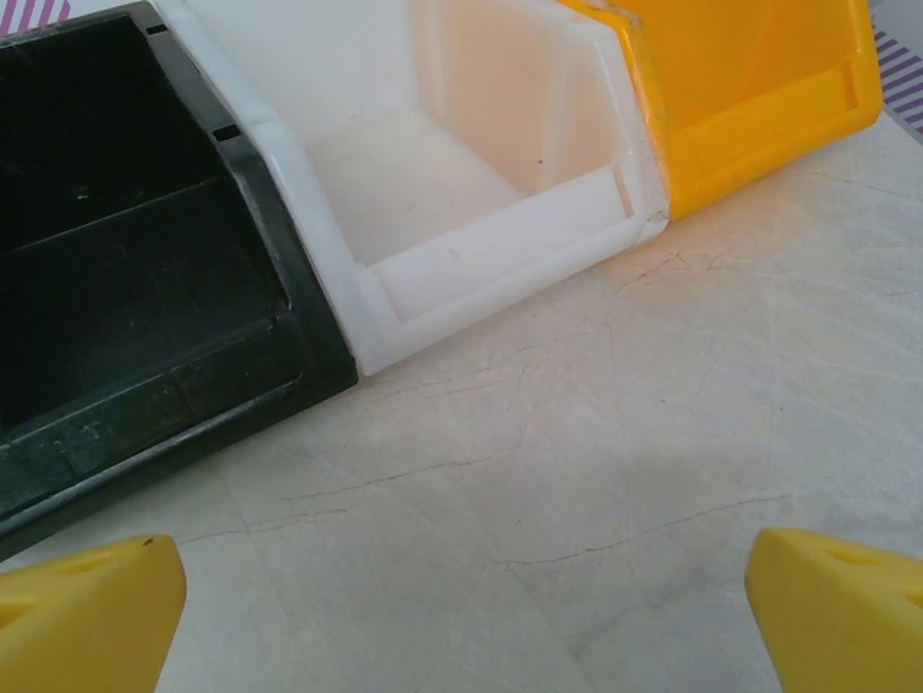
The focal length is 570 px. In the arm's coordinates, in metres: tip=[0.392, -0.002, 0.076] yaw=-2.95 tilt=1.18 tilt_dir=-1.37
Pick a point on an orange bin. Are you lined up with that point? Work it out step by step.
Orange bin: pixel (750, 130)
Spot straight below the gripper: (474, 657)
Offset right in the picture ≈ 0.109 m
Offset up in the picture ≈ 0.165 m
Picture right, in the arm's axes = (cos(yaw), sin(yaw)) = (cos(-2.95), sin(-2.95)) = (-0.982, -0.190)
Picture up, in the arm's axes = (-sin(yaw), cos(yaw)) = (0.190, -0.982)
Move = offset right * picture right + offset up * picture up = 0.109 * (-0.982, -0.190) + 0.165 * (0.190, -0.982) = (-0.076, -0.183) m
Target = tip + move = (0.392, -0.002) + (-0.076, -0.183) = (0.316, -0.185) m
Distance to move = sqrt((-0.076)^2 + (-0.183)^2) = 0.198 m
Lined up (within 0.02 m)? 0.198 >= 0.02, so no
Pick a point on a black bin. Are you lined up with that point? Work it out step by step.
Black bin: pixel (173, 419)
Spot straight below the gripper: (474, 657)
Offset right in the picture ≈ -0.078 m
Offset up in the picture ≈ 0.051 m
Picture right, in the arm's axes = (cos(yaw), sin(yaw)) = (cos(-2.95), sin(-2.95)) = (-0.982, -0.190)
Picture up, in the arm's axes = (-sin(yaw), cos(yaw)) = (0.190, -0.982)
Move = offset right * picture right + offset up * picture up = -0.078 * (-0.982, -0.190) + 0.051 * (0.190, -0.982) = (0.086, -0.035) m
Target = tip + move = (0.392, -0.002) + (0.086, -0.035) = (0.478, -0.037) m
Distance to move = sqrt(0.086^2 + (-0.035)^2) = 0.093 m
Lined up (within 0.02 m)? 0.093 >= 0.02, so no
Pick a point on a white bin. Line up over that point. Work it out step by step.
White bin: pixel (491, 275)
Spot straight below the gripper: (474, 657)
Offset right in the picture ≈ 0.009 m
Offset up in the picture ≈ 0.099 m
Picture right, in the arm's axes = (cos(yaw), sin(yaw)) = (cos(-2.95), sin(-2.95)) = (-0.982, -0.190)
Picture up, in the arm's axes = (-sin(yaw), cos(yaw)) = (0.190, -0.982)
Move = offset right * picture right + offset up * picture up = 0.009 * (-0.982, -0.190) + 0.099 * (0.190, -0.982) = (0.010, -0.099) m
Target = tip + move = (0.392, -0.002) + (0.010, -0.099) = (0.402, -0.101) m
Distance to move = sqrt(0.010^2 + (-0.099)^2) = 0.100 m
Already lined up (within 0.02 m)? 0.100 >= 0.02, so no
